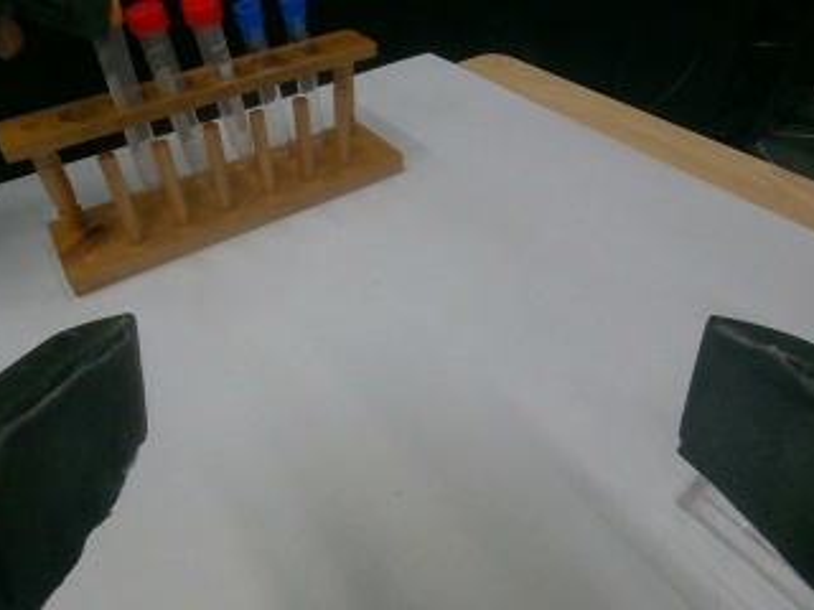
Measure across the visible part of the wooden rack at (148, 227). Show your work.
Physical size ≈ 20.0 cm
Edges: (54, 204), (351, 115)
Size in pixels = √((351 − 54)² + (204 − 115)²) = 310 px
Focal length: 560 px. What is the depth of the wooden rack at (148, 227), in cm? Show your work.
Distance = focal length × physical size ÷ size in pixels = 560 × 20.0 ÷ 310 = 36.1 cm
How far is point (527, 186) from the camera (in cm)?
39.2
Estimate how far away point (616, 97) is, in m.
1.423
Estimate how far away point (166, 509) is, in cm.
23.3
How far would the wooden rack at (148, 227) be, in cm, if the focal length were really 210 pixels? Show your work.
Distance = focal length × physical size ÷ size in pixels = 210 × 20.0 ÷ 310 = 13.5 cm
